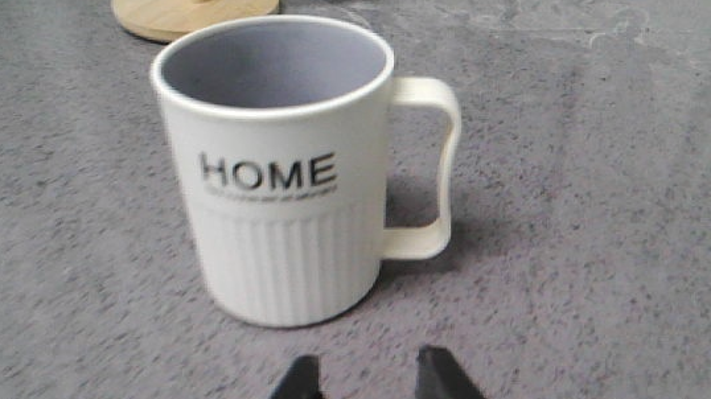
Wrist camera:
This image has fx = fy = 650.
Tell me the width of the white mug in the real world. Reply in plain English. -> Looks like 10.2 cm.
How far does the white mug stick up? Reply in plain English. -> It's 9.7 cm tall.
